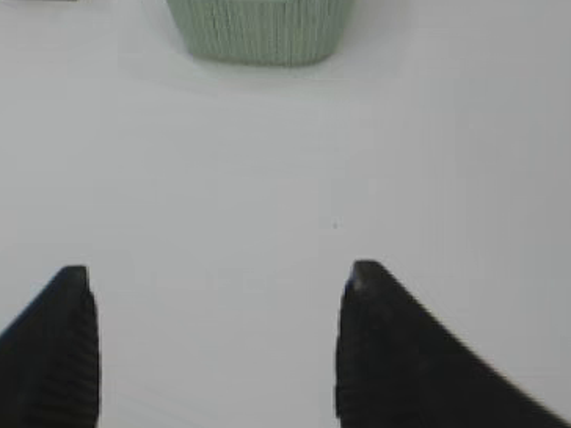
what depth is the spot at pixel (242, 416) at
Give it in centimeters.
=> 42 centimeters
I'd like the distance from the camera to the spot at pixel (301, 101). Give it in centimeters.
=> 57 centimeters
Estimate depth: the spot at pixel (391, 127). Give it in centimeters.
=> 55 centimeters
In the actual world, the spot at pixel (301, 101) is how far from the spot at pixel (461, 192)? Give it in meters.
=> 0.13 meters
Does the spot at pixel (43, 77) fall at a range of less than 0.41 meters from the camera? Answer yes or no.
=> no
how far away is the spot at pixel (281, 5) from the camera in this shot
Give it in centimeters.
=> 53 centimeters
